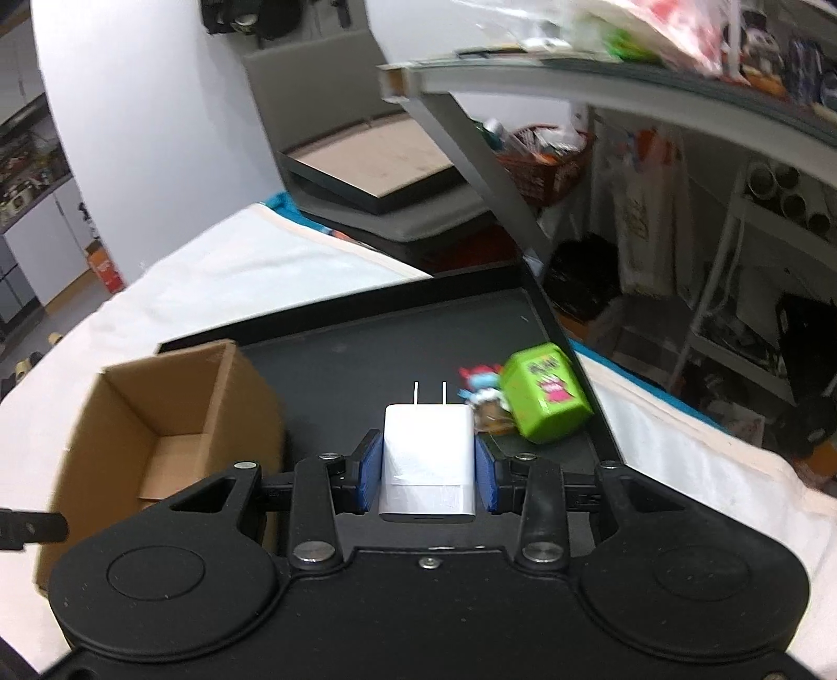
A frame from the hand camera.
If someone dragged the cube at 544,400 to the white charger, would that drag bring the object closer to the camera or farther from it?

closer

Does the cube at 544,400 have a width below 100 mm? (yes/no)

Yes.

